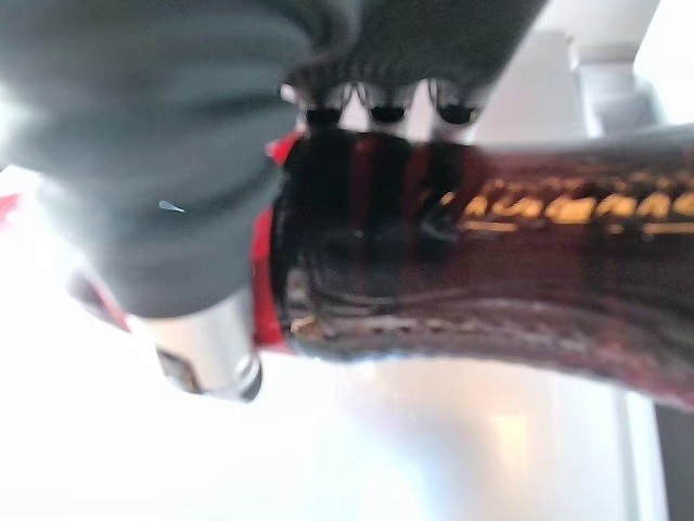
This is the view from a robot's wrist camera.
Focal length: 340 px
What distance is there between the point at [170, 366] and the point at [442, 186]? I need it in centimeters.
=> About 7.3 cm.
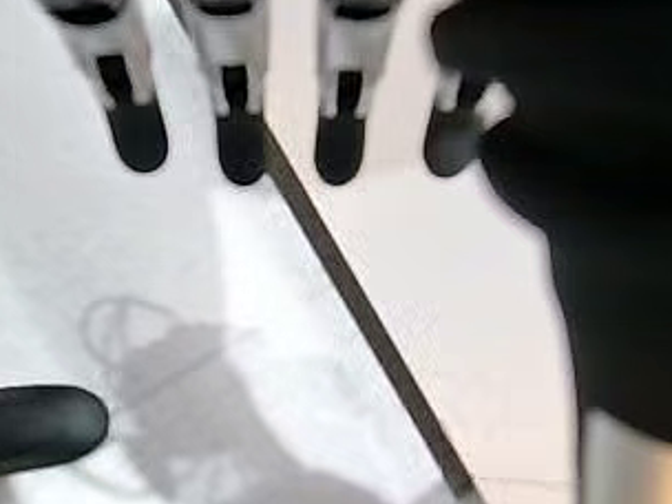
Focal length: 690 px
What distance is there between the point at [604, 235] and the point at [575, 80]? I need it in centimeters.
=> About 1.8 cm.
